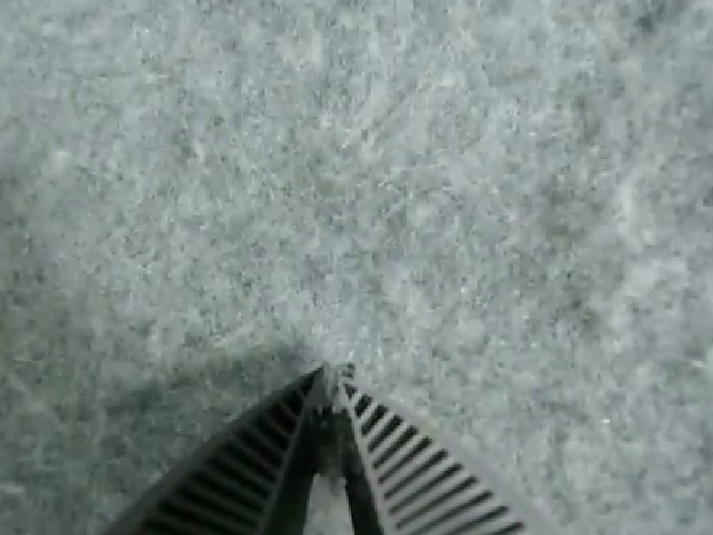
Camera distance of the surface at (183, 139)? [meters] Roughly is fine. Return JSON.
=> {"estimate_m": 0.15}
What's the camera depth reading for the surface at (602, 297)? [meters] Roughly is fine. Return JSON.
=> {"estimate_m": 0.13}
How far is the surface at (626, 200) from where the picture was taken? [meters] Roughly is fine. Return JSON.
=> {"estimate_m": 0.13}
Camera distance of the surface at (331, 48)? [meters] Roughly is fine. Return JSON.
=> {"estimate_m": 0.15}
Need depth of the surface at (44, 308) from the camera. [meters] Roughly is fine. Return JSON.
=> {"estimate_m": 0.15}
